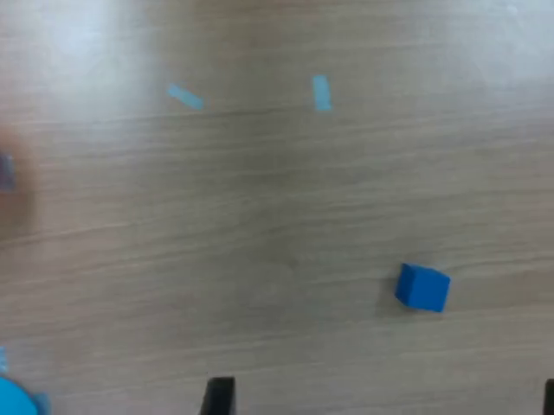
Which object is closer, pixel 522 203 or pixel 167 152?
pixel 167 152

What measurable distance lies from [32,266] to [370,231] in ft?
0.765

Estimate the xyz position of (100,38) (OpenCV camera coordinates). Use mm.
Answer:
(-114, -111, 346)

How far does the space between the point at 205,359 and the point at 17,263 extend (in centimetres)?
14.3

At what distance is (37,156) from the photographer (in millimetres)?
351

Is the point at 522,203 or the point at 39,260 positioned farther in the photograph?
the point at 522,203

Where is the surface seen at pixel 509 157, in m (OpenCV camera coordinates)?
(0.165, -0.036, 0.379)

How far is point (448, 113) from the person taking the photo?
1.218ft

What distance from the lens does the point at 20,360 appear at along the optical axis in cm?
36.6

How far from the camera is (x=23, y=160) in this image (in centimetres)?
35.1

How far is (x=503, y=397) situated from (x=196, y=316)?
23.7 cm

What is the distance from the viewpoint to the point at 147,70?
1.151ft

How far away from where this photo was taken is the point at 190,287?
370 millimetres

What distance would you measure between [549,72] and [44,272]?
374 mm

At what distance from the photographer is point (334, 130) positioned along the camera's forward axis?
366 mm

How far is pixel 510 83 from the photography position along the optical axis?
1.221 ft

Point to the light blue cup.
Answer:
(14, 402)
